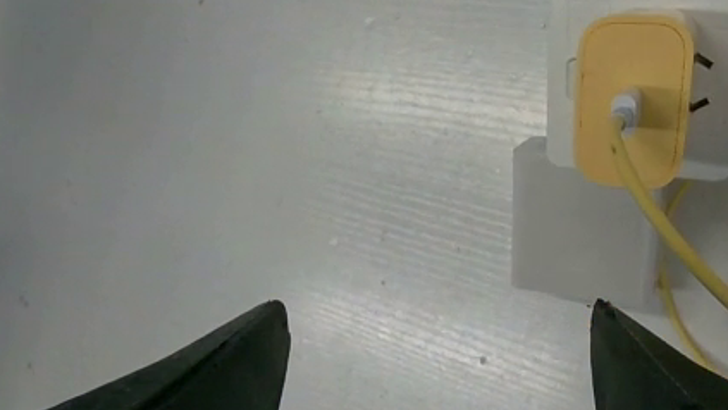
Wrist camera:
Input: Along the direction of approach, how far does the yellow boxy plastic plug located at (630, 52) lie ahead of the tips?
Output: It's 5.7 cm.
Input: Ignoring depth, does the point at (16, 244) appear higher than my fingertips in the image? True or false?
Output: True.
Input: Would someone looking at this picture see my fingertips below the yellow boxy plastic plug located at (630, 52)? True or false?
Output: True.
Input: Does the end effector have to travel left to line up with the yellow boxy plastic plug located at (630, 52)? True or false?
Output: false
